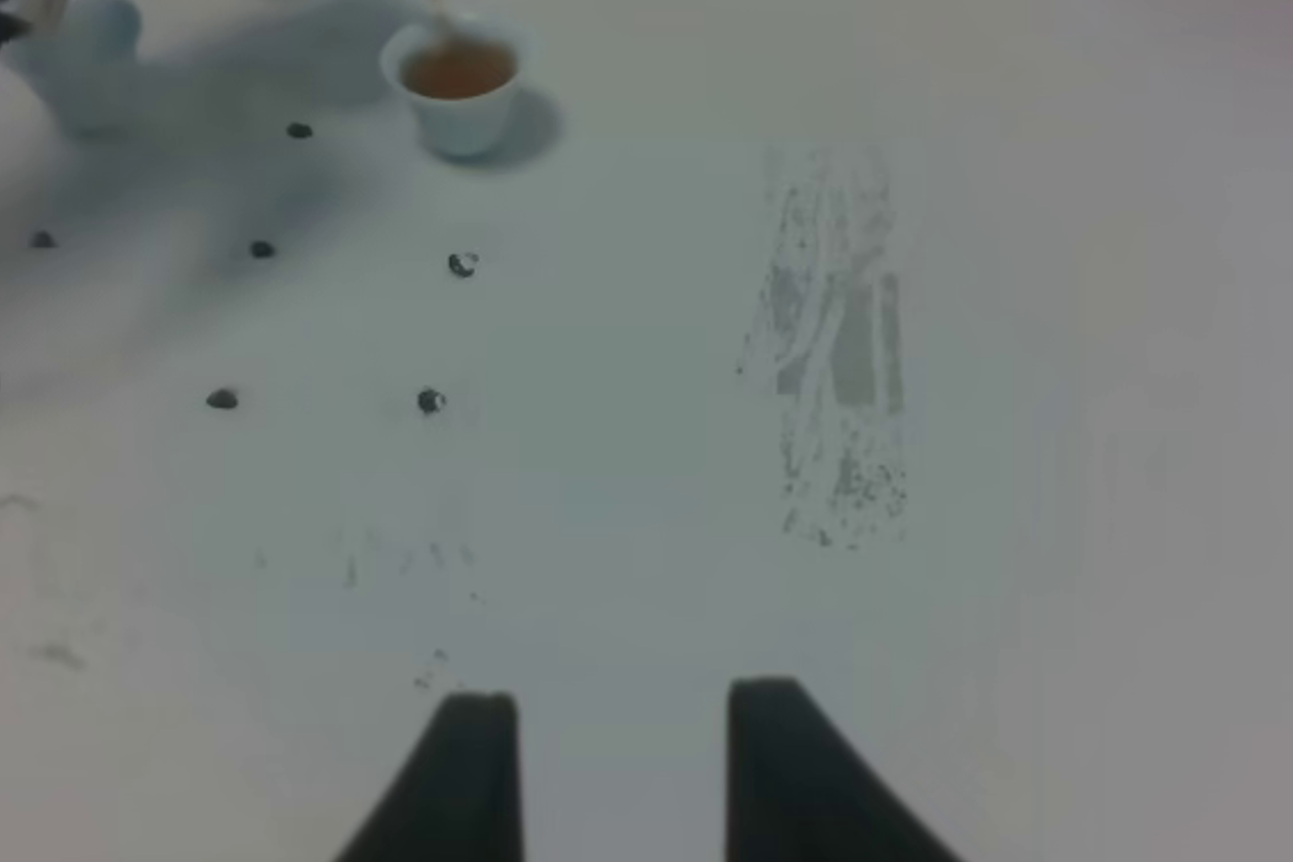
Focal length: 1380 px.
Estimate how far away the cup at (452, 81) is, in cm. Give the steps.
Physical size ≈ 5.5 cm
Endpoints: (452, 17), (452, 157)
Size in the image = 157 - 17 = 140 px
Depth = focal length × physical size / size in the image = 1380 × 5.5 / 140 = 54.2 cm
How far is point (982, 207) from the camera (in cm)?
53.0
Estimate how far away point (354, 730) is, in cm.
40.3
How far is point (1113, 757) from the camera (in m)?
0.381
